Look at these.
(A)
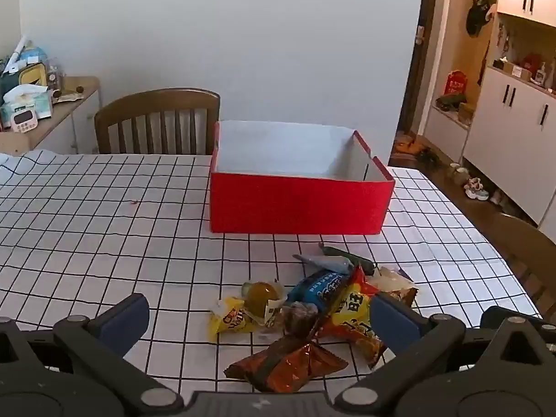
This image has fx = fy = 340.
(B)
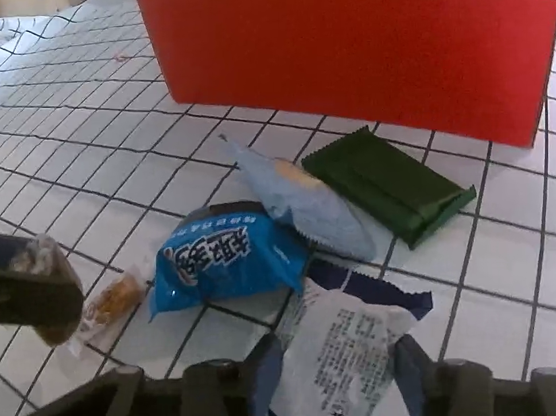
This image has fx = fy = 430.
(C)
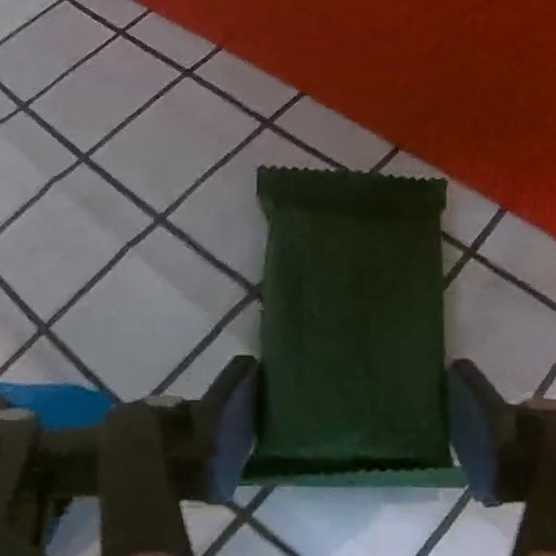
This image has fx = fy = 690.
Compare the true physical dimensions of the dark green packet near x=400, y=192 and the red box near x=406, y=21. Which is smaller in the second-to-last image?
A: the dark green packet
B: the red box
A
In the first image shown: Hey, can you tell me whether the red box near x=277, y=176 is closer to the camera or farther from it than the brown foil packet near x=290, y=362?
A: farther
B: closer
A
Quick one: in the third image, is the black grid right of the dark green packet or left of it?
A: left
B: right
A
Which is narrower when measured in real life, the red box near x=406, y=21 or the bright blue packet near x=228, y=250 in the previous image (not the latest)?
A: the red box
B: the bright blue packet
B
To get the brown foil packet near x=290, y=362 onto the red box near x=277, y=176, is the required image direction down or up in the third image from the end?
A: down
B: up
B
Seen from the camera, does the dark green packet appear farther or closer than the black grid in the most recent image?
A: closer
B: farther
A
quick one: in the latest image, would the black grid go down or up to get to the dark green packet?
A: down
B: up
A
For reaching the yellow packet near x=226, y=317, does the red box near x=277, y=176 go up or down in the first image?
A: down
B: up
A
